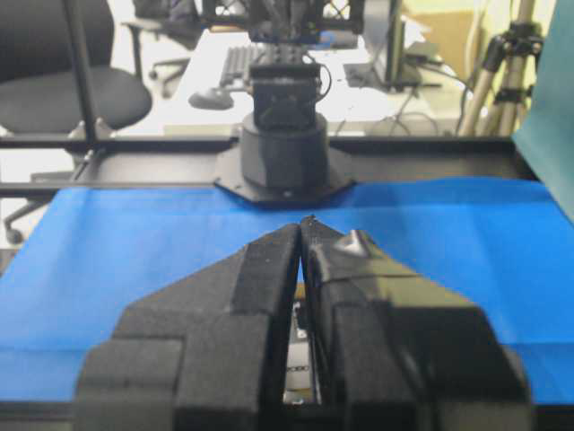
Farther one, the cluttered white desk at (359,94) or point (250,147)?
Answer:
The cluttered white desk at (359,94), by depth.
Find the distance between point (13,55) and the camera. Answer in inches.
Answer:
81.3 inches or so.
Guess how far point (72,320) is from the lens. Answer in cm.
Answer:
About 59.0 centimeters.
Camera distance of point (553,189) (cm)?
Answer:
Close to 80.1 centimeters.
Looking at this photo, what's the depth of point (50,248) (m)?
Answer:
It's roughly 0.698 meters from the lens.
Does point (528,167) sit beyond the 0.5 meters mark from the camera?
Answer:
yes
